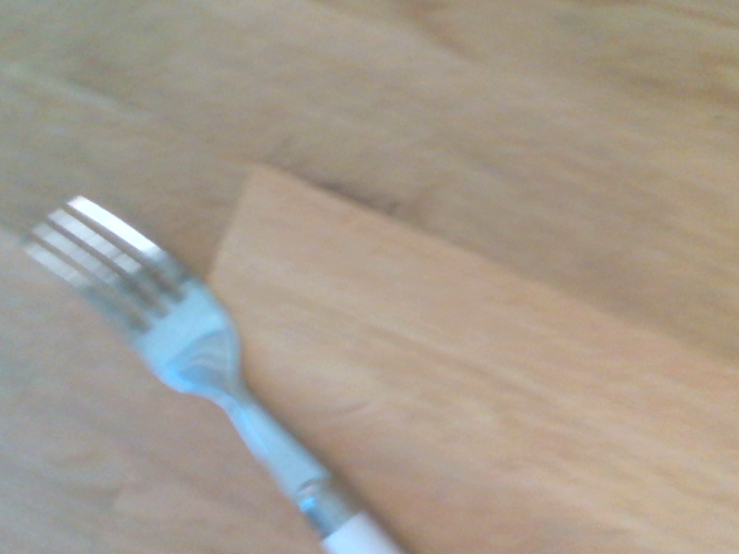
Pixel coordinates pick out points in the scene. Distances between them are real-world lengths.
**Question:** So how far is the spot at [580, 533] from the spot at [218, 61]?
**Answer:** 0.154 m

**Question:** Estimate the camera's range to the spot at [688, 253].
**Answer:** 0.222 m

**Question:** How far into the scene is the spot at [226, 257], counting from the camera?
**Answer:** 0.240 m

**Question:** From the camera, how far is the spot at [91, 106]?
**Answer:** 0.251 m

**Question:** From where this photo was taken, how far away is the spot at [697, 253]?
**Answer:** 0.222 m

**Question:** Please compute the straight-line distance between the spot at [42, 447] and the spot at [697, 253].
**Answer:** 0.177 m

